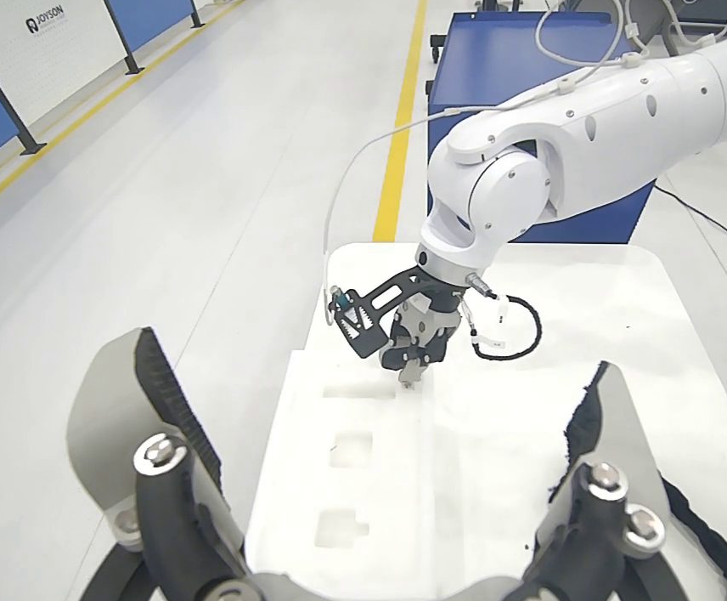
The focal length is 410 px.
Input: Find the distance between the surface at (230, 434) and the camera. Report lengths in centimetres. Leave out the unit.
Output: 122.8
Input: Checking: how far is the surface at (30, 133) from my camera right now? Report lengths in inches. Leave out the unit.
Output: 115.1
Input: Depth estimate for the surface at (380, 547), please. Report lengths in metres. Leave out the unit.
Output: 0.389
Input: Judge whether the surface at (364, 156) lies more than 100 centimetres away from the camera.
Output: yes
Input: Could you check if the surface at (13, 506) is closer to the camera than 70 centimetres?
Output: no
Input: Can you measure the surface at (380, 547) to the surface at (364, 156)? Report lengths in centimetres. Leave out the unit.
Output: 219.4
